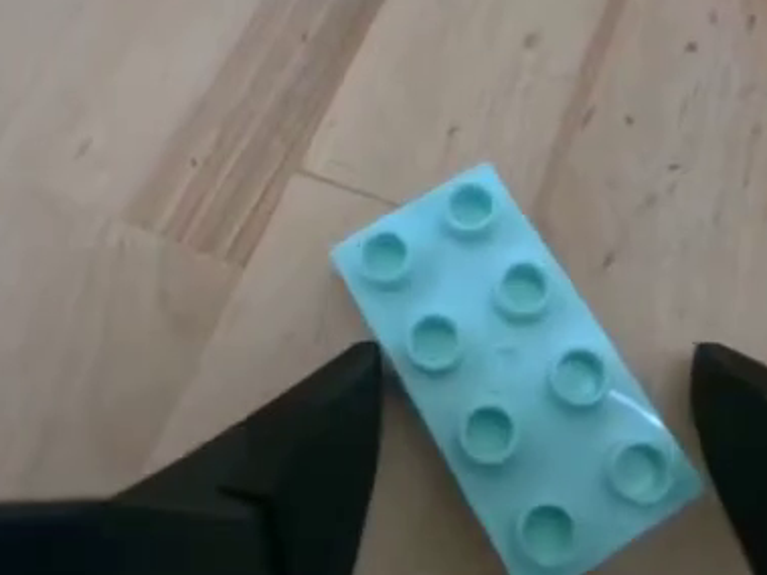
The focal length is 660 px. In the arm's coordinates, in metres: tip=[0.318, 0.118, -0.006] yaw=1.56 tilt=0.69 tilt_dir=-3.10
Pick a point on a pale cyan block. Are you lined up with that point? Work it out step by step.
Pale cyan block: pixel (510, 377)
Going straight down, the gripper lands at: (542, 368)
Gap right in the picture ~ -0.005 m
Gap up in the picture ~ -0.003 m
Picture right, in the arm's axes = (cos(yaw), sin(yaw)) = (cos(1.56), sin(1.56)) = (0.011, 1.000)
Picture up, in the arm's axes = (-sin(yaw), cos(yaw)) = (-1.000, 0.011)
Move = gap right * picture right + gap up * picture up = -0.005 * (0.011, 1.000) + (-0.003) * (-1.000, 0.011) = (0.003, -0.005) m
Goal = tip + move = (0.318, 0.118) + (0.003, -0.005) = (0.321, 0.113) m
Distance to move = sqrt(0.003**2 + (-0.005)**2) = 0.006 m
Lined up (within 0.02 m)? 0.006 < 0.02, so yes
